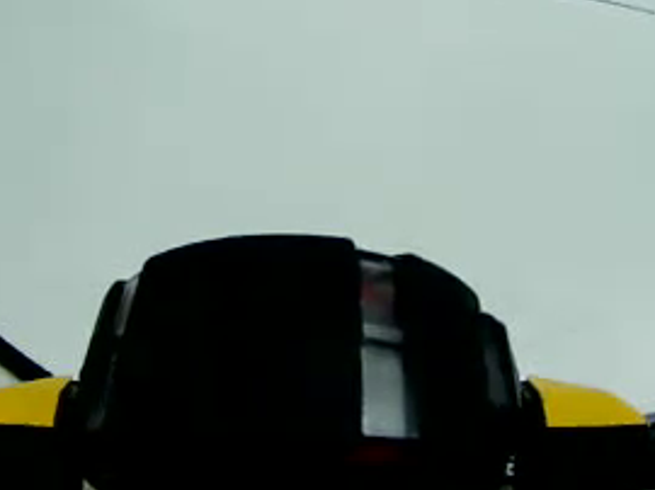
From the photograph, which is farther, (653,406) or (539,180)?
(539,180)

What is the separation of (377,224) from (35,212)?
0.133 metres

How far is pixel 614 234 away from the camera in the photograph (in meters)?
0.204

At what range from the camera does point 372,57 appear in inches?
10.46

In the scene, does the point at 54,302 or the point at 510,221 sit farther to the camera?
the point at 510,221

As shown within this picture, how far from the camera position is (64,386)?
0.096 meters

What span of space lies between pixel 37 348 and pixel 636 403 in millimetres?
203

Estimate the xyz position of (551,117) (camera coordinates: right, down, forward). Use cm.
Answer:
(12.2, -6.5, 25.3)

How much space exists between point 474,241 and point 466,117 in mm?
79

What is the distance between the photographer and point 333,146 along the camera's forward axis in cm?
21.7

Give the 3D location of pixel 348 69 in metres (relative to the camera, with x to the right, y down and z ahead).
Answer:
(0.011, -0.091, 0.255)

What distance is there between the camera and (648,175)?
234 mm

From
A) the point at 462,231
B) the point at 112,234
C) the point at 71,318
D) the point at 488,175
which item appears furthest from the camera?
the point at 488,175

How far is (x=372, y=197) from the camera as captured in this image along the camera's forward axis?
20.2 centimetres

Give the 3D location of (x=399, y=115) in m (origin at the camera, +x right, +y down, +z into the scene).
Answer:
(0.034, -0.061, 0.236)

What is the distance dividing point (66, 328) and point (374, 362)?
0.121 metres

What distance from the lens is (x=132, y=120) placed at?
21.3 centimetres

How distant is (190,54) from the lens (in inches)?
9.75

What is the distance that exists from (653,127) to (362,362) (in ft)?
0.949

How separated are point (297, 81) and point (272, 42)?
0.038 metres

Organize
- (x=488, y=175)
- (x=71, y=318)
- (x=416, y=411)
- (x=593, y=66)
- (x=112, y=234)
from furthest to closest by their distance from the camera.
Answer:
(x=593, y=66) → (x=488, y=175) → (x=112, y=234) → (x=71, y=318) → (x=416, y=411)

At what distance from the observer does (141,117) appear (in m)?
0.215
